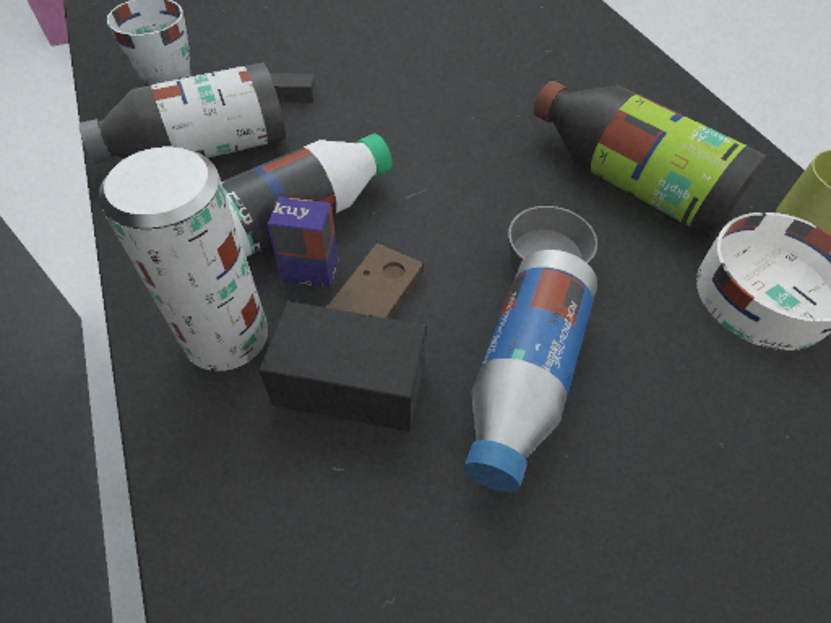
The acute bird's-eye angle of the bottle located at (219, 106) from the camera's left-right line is 23 deg.
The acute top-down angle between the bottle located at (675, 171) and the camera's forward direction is 50 deg.
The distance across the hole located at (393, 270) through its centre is 1.5 cm.
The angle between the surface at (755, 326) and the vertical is 2 deg.
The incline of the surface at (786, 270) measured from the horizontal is 0 deg.
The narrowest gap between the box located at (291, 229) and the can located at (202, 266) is 2.8 cm.
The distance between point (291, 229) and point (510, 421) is 17.4 cm.
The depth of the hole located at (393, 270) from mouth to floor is 0.4 cm.
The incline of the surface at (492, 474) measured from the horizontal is 89 deg.
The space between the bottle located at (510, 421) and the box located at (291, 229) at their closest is 11.7 cm.
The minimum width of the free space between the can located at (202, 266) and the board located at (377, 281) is 3.7 cm.
